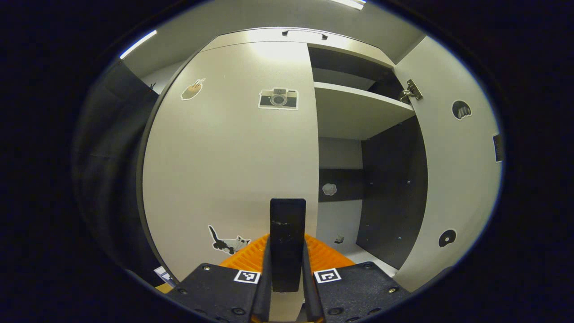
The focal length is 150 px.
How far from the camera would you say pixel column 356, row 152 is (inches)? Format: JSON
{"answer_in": 19}
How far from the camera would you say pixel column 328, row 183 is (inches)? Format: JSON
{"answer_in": 18}
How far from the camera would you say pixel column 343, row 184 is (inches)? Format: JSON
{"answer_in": 18}
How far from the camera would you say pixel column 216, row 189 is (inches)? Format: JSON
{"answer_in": 6}
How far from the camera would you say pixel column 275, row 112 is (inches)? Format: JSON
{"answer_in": 7}
